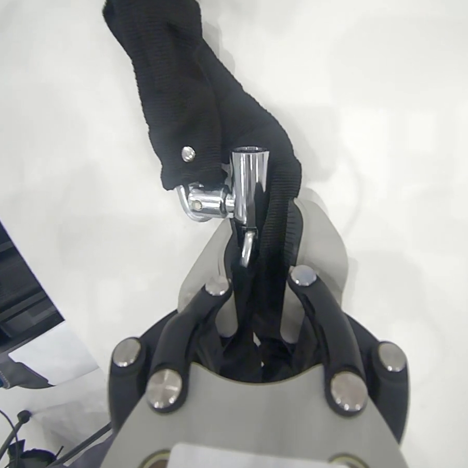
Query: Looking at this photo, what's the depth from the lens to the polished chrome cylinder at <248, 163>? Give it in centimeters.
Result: 11 centimeters
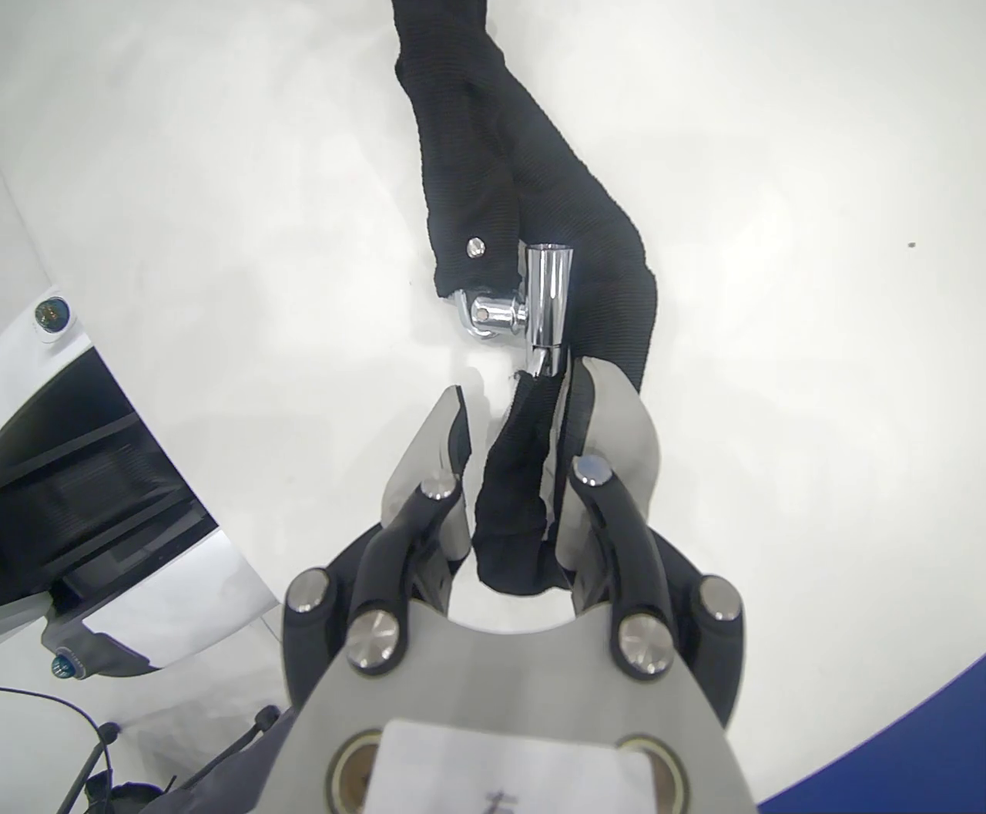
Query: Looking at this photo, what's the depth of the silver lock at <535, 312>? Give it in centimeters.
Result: 13 centimeters
